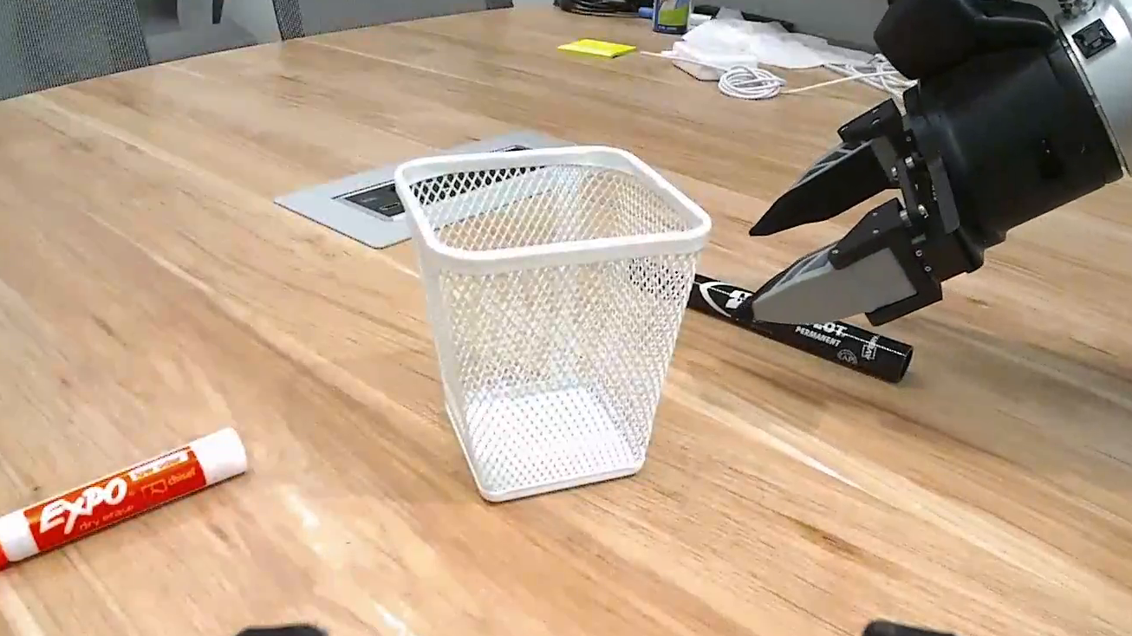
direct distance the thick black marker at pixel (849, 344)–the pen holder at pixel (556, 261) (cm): 21.4
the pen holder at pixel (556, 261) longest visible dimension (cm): 13.6
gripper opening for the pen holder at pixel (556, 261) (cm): 8.8
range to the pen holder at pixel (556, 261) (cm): 26.1
